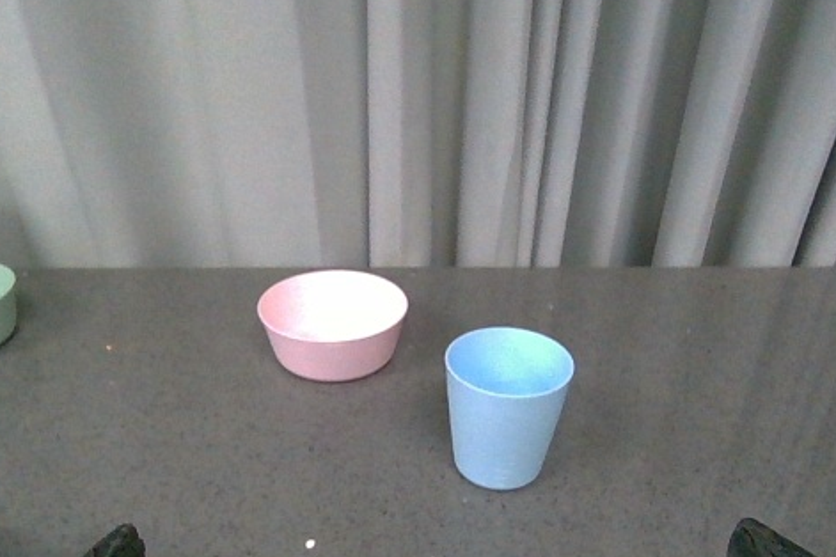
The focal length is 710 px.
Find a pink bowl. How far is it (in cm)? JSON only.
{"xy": [332, 321], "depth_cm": 63.9}
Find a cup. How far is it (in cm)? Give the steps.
Location: (506, 373)
Edge pixels: (510, 327), (510, 488)
Span in the image = 488 - 327 = 161 px
Actual span ~ 10.6 cm
Depth = focal length * actual span / span in the image = 710 * 10.6 / 161 = 46.7 cm
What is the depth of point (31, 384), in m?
0.570
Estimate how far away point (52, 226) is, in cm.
74.3
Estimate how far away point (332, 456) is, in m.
0.489
